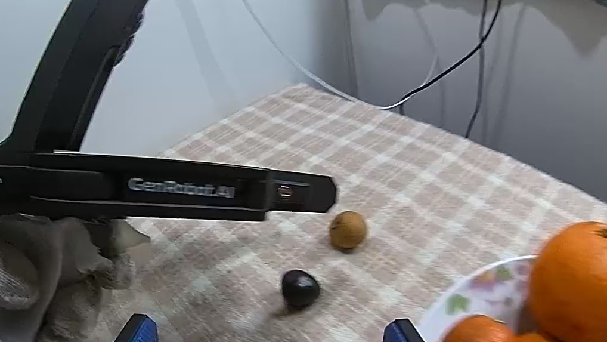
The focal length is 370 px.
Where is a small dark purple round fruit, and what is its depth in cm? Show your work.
Location: (299, 289)
Edges: (281, 289), (319, 289)
Apparent span = 319 - 281 = 38 px
Real span ≈ 2.3 cm
Depth = focal length · real span / apparent span = 370 · 2.3 / 38 = 22.4 cm
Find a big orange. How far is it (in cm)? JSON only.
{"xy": [581, 276], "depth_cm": 11.0}
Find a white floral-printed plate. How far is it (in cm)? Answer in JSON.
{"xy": [495, 292], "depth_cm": 17.0}
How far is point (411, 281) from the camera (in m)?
0.220
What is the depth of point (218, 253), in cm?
27.2
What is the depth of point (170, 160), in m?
0.117
